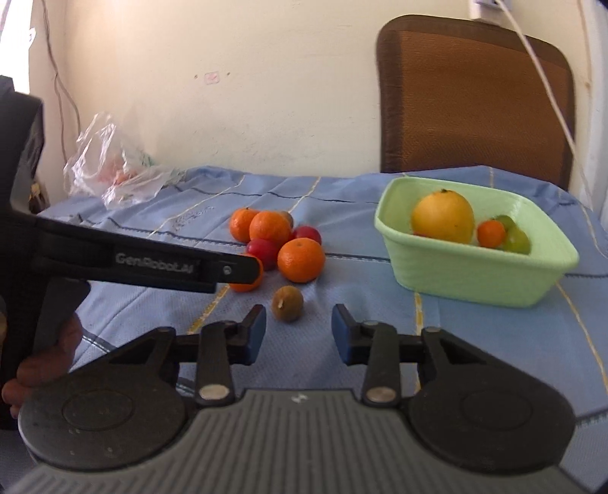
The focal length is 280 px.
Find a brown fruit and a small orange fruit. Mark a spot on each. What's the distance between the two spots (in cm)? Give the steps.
Brown fruit: at (288, 301), depth ≈ 18.3 cm
Small orange fruit: at (300, 261), depth ≈ 21.5 cm
Gap across the image ≈ 2.5 cm
Depth gap = 21.5 − 18.3 = 3.2 cm
Total distance = √(gap across the image² + depth gap²) = √(2.5² + 3.2²) = 4.1 cm
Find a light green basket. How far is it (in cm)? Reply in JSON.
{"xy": [471, 273], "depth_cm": 16.6}
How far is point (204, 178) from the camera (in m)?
0.55
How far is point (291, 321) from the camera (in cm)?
18.8
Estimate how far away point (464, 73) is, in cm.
32.4
